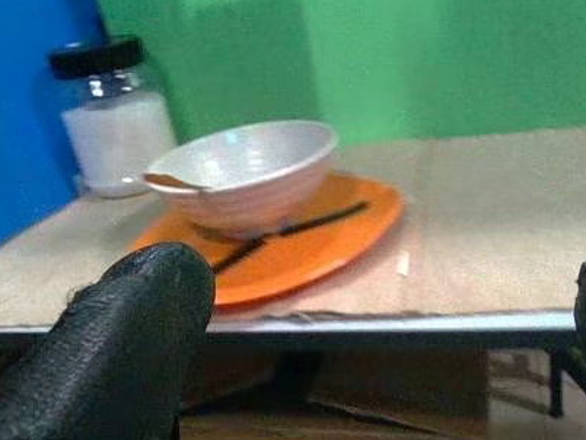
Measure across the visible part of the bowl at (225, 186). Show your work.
Physical span ≈ 12.8 cm
Endpoints: (167, 202), (331, 158)
Span in the image = √((331 - 167)² + (202 - 158)²) = 170 px
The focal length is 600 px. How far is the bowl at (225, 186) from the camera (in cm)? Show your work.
Depth = focal length × physical span / span in the image = 600 × 12.8 / 170 = 45.2 cm
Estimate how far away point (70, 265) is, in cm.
50.5
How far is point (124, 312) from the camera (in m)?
0.073
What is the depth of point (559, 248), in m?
0.423
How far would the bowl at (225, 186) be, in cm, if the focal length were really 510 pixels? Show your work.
Depth = focal length × physical span / span in the image = 510 × 12.8 / 170 = 38.4 cm
